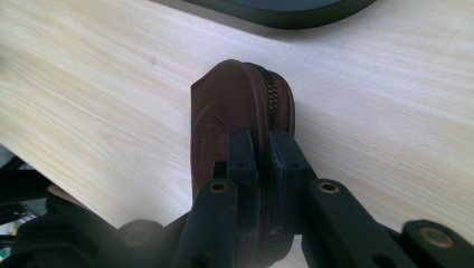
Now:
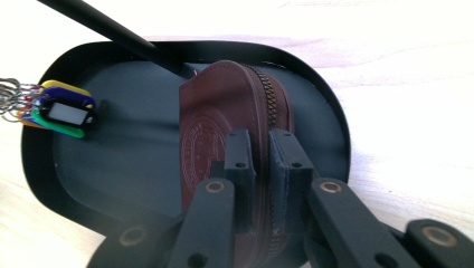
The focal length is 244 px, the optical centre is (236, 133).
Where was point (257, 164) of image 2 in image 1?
moved
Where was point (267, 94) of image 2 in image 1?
moved
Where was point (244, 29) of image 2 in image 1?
out of view
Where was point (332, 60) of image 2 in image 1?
out of view
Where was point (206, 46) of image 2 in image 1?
out of view
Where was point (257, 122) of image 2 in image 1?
moved
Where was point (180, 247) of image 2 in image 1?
on the gripper
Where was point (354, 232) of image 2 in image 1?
on the gripper
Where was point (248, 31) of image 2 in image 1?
out of view
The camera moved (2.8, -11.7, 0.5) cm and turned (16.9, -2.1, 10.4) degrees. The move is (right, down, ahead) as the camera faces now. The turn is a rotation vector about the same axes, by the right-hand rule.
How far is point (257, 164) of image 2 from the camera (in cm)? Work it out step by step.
Match in image 1: it moved, so can't triangulate
Depth ≈ 10.3 cm
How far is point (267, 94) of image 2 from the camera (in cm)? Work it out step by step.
Match in image 1: it moved, so can't triangulate
Depth ≈ 12.1 cm
